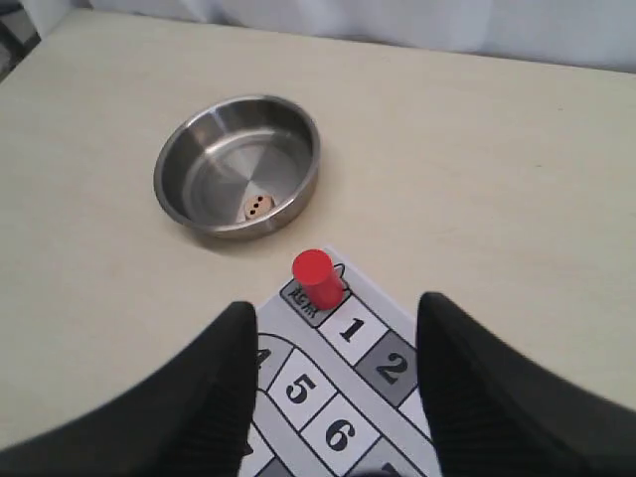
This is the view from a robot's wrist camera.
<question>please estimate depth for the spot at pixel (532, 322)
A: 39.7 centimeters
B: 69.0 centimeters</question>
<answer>A</answer>
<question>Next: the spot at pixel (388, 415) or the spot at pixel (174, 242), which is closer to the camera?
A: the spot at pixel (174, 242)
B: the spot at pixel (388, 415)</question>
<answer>B</answer>
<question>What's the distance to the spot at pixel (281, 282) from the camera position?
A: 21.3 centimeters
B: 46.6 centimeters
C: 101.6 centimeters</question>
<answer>B</answer>
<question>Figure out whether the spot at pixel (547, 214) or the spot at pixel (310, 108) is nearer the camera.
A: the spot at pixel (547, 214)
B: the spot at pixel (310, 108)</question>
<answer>A</answer>
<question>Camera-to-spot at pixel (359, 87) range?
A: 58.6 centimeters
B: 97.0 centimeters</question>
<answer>A</answer>
